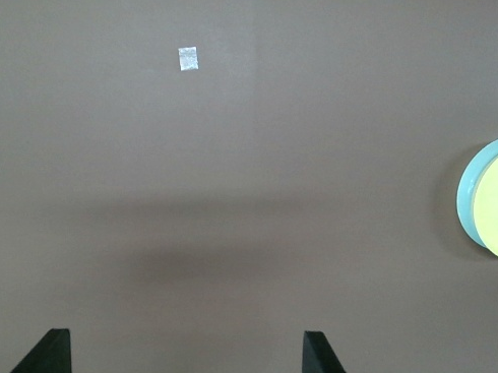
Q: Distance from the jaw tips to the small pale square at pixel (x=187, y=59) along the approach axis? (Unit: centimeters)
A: 39.1
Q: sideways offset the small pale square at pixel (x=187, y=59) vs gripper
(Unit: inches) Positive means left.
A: 1.0
